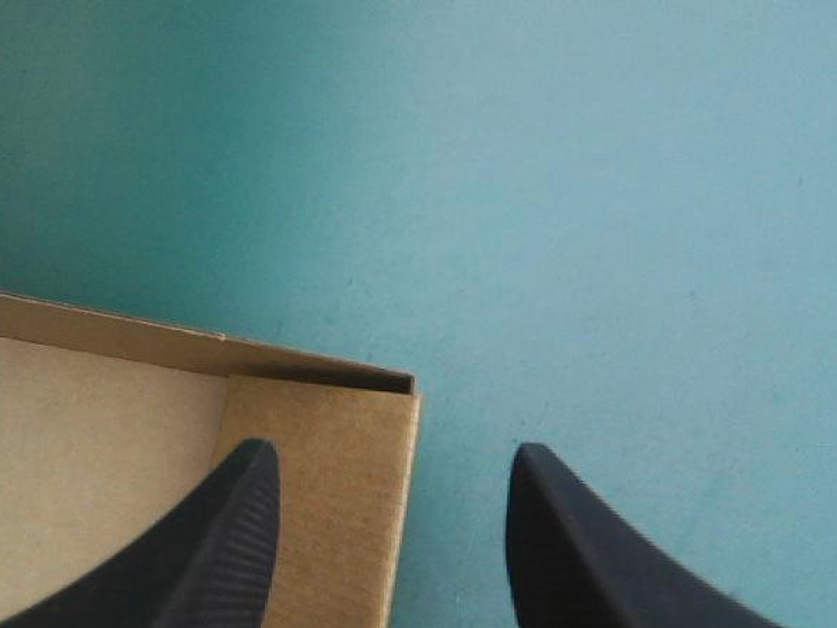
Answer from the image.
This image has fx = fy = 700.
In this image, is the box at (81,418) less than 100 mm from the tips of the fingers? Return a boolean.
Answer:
False
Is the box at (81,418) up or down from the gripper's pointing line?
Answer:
Down
